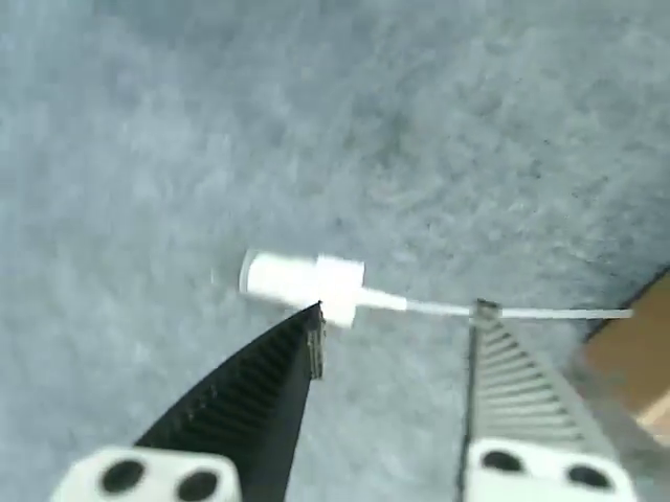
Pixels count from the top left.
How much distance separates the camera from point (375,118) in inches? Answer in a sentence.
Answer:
Point (375,118) lies at roughly 5.9 in from the camera.
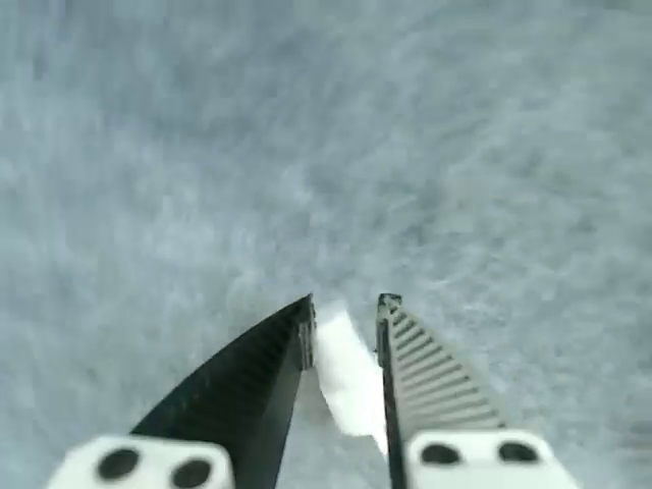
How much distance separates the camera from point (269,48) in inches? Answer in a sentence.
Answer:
Point (269,48) lies at roughly 4.8 in from the camera.
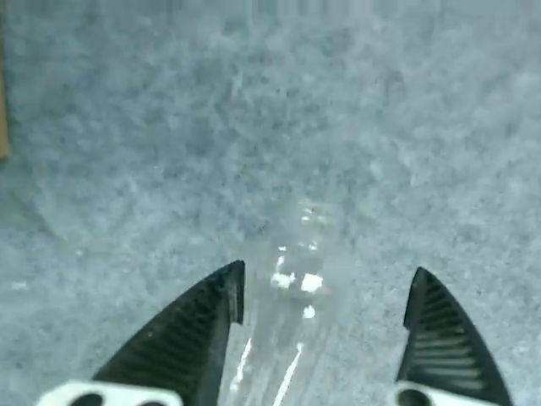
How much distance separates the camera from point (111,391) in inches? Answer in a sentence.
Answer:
Point (111,391) lies at roughly 2.8 in from the camera.
